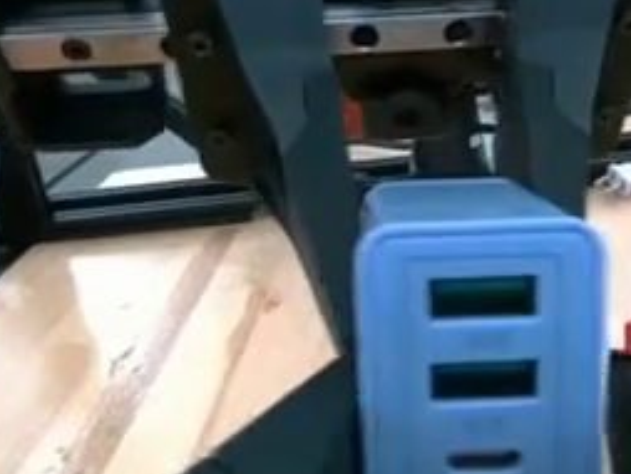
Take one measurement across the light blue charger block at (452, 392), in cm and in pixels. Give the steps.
Physical span ≈ 2.7 cm
Opposite edges: (361, 392), (602, 392)
Span in the image = 602 - 361 = 241 px
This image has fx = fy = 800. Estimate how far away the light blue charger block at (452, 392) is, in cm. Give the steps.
Distance = focal length * physical span / span in the image = 800 * 2.7 / 241 = 9.0 cm
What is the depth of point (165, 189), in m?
0.704
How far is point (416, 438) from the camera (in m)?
0.088
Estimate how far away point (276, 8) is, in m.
0.146
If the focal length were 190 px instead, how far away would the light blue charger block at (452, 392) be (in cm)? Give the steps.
Distance = focal length * physical span / span in the image = 190 * 2.7 / 241 = 2.1 cm
